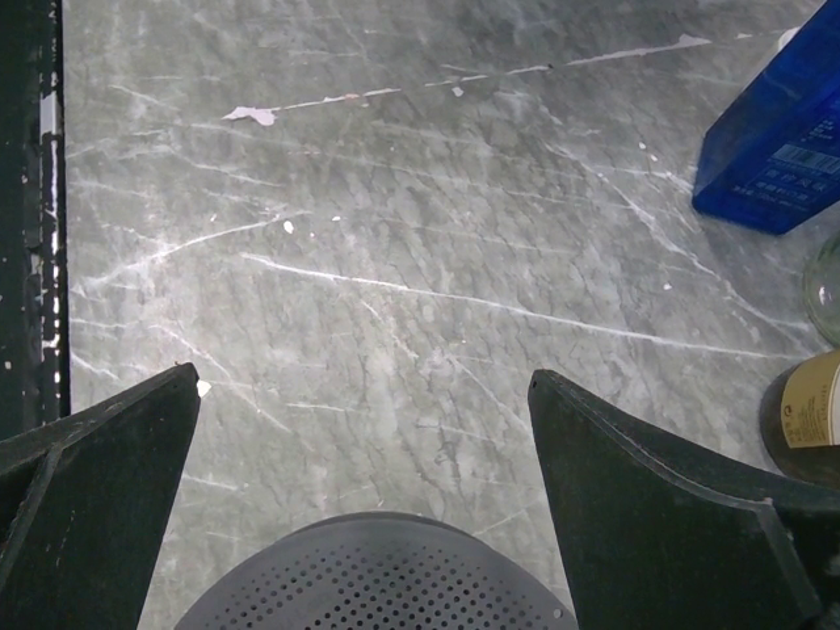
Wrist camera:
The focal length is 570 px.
**Could you tell me how far to the left or right the blue bottle is from the fingers? (Unit: centimeters)**
Right: 20.4 cm

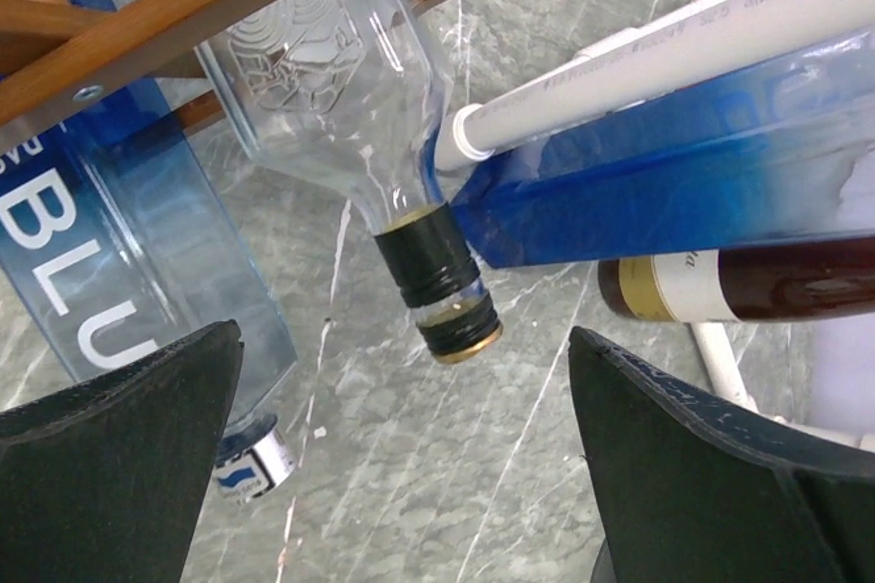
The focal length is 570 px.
**Could you tell me how far to the left or right the bottle @ (828, 279) is from the fingers? (Unit: centimeters)**
Right: 24.1 cm

